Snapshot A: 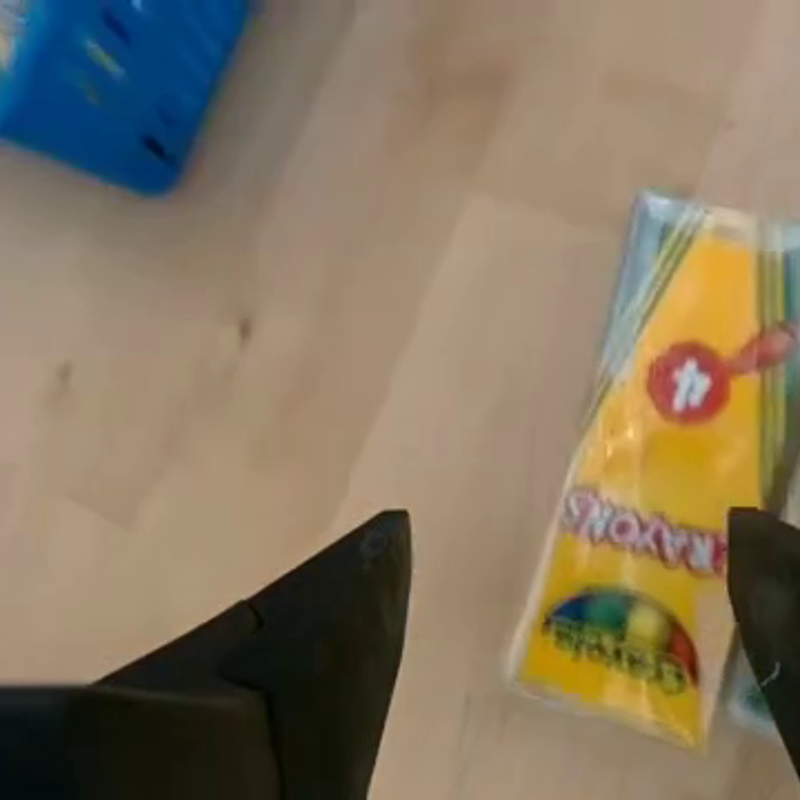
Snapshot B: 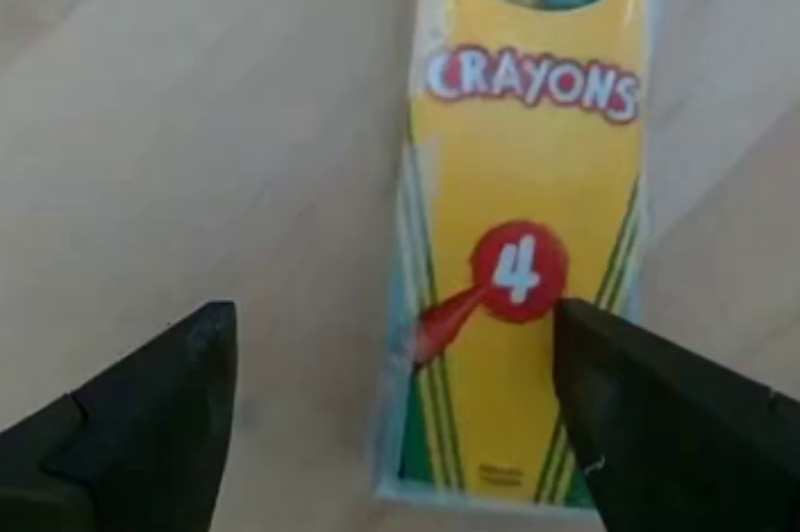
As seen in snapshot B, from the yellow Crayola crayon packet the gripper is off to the left.
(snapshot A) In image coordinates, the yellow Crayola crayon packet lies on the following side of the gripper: right.
